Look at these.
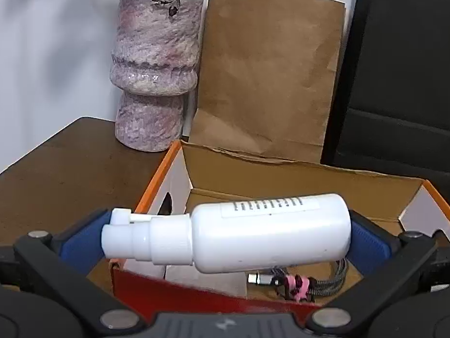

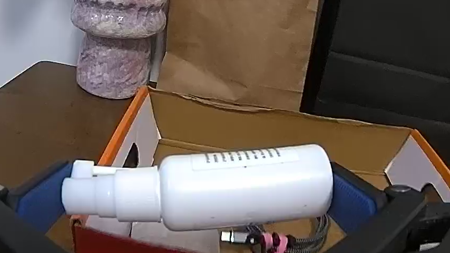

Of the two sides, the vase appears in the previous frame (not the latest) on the left.
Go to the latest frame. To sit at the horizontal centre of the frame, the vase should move right.
